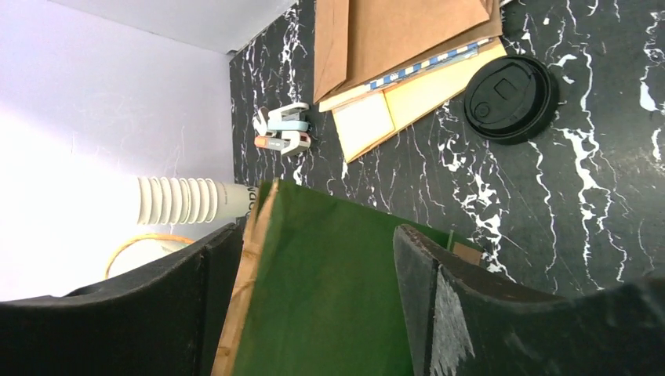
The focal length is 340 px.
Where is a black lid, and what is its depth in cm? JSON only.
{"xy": [511, 97], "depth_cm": 33.4}
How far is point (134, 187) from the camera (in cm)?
57.2
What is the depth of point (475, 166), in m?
0.397
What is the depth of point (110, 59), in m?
0.719
